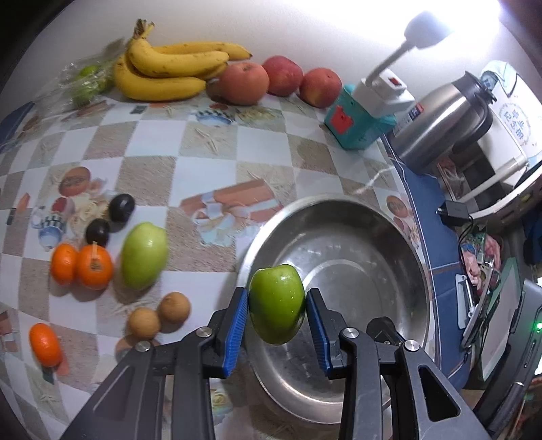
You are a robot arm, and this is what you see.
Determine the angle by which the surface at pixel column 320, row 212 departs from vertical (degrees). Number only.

37

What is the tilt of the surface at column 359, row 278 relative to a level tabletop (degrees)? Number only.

0

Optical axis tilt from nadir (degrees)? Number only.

30

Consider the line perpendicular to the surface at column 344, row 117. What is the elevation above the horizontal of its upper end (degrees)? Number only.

3

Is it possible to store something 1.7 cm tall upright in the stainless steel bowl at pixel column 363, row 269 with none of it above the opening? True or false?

True

